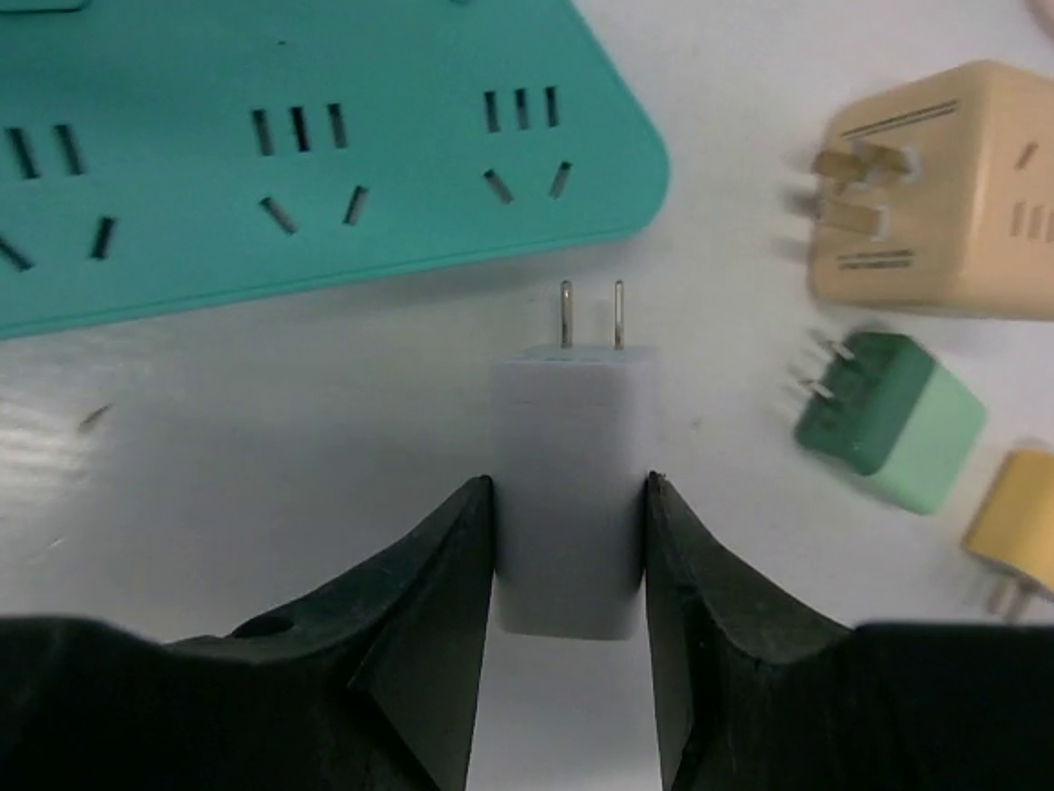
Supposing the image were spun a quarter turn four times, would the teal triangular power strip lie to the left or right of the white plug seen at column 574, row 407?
left
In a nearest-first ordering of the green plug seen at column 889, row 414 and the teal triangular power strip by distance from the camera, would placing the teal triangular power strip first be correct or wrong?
correct
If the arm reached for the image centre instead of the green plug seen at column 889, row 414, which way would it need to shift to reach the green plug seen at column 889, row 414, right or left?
right
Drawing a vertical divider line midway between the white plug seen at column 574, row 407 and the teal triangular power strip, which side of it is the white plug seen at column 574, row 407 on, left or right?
right
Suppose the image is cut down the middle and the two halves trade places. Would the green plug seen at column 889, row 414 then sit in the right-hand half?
no
